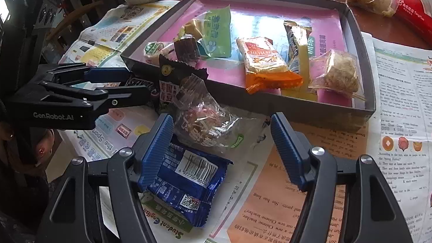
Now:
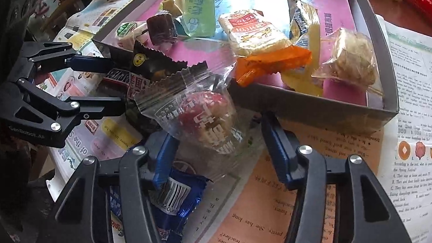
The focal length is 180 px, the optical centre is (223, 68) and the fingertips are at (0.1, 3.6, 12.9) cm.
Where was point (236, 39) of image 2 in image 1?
[250, 59]
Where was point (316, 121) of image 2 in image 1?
[313, 121]
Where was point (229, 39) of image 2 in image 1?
[243, 58]
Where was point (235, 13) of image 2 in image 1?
[250, 39]
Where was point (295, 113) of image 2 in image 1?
[297, 115]
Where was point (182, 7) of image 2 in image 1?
[202, 31]
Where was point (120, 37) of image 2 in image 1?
[149, 55]
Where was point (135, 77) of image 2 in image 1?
[165, 84]
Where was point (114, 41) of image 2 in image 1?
[142, 58]
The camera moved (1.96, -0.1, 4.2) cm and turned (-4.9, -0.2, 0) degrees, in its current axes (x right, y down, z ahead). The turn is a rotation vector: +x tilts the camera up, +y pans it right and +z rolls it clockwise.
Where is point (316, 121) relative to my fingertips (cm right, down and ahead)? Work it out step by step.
Same point in image 1: (313, 121)
Lens distortion: significant, but it mostly cancels in the depth
Corrected for the turn = (313, 121) rotated by (4.9, 0.2, 0) degrees = (312, 105)
Disparity in y = 105 - 121 = -16 px
Pixels from centre = 105 - 68 = 37 px
Depth = (focal length * move down - pixels from centre * move ahead) / disparity = (180 * (-0.1) - 37 * 4.2) / (-16) = (-18 - 155.4) / (-16) = -173.4 / (-16) = 10.8 cm
Right of the camera ~ 6.4 cm
Down from the camera ~ 3.6 cm
From the fingertips = (right, down, depth) - fingertips = (6.4, 3.6, 10.8) - (0.1, 3.6, 12.9) = (6.3, 0.0, -2.1) cm
Is that point where the fingertips would close? no
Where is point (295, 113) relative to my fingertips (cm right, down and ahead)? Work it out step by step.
Same point in image 1: (297, 115)
Lens distortion: too large to triangulate
Depth by eye ~ 11.3 cm
Right of the camera ~ 4.9 cm
Down from the camera ~ 3.0 cm
From the fingertips = (right, down, depth) - fingertips = (4.9, 3.0, 11.3) - (0.1, 3.6, 12.9) = (4.8, -0.6, -1.6) cm
Is that point where the fingertips would close? maybe
